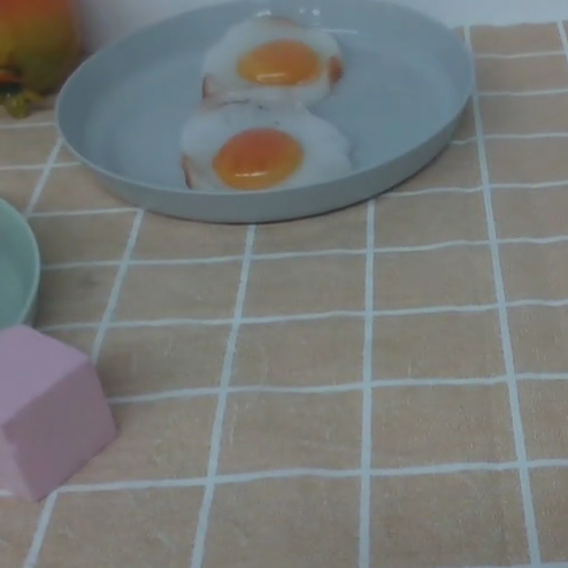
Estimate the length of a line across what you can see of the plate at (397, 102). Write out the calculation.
Actual size ≈ 18.4 cm
Edges: (62, 136), (474, 82)
Size in the image = √((474 - 62)² + (136 - 82)²) = 416 px
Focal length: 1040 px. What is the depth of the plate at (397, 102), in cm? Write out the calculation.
Distance = focal length × actual size / size in the image = 1040 × 18.4 / 416 = 46.0 cm
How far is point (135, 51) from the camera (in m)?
0.517
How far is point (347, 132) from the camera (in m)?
0.467
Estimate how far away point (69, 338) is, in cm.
37.7
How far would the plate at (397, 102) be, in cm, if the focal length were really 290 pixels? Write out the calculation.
Distance = focal length × actual size / size in the image = 290 × 18.4 / 416 = 12.8 cm
